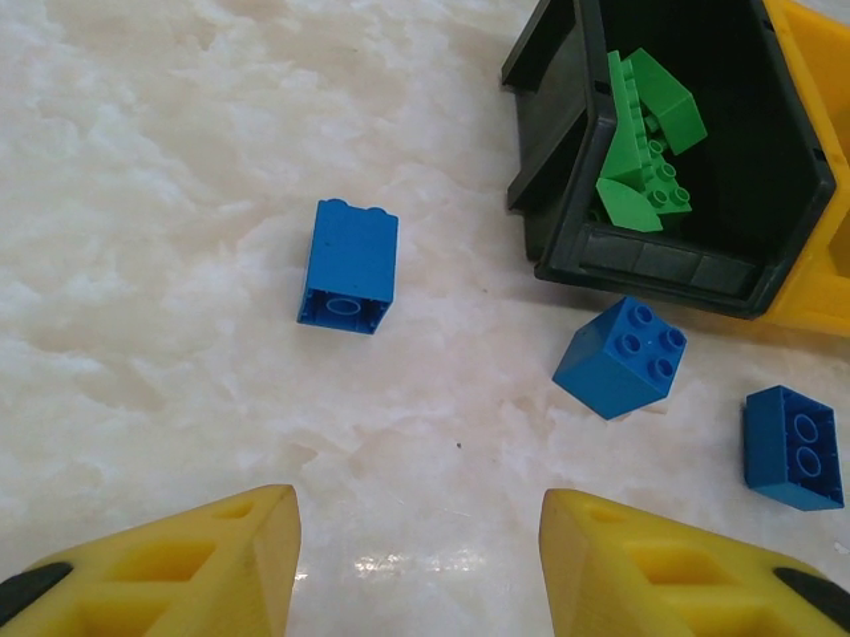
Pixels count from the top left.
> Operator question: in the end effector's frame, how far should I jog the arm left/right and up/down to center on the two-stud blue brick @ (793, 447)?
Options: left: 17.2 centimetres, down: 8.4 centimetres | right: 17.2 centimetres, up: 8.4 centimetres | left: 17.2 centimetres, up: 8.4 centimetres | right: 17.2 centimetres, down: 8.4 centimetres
right: 17.2 centimetres, down: 8.4 centimetres
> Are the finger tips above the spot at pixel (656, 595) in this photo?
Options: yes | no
yes
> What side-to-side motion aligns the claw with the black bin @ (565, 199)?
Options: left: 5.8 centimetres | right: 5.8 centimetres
right: 5.8 centimetres
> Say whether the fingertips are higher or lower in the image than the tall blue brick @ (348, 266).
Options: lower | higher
lower
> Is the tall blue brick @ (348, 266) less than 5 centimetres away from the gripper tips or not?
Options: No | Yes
No
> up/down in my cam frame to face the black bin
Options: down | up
up
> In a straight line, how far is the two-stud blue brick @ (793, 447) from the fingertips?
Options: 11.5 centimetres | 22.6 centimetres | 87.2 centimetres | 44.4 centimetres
22.6 centimetres
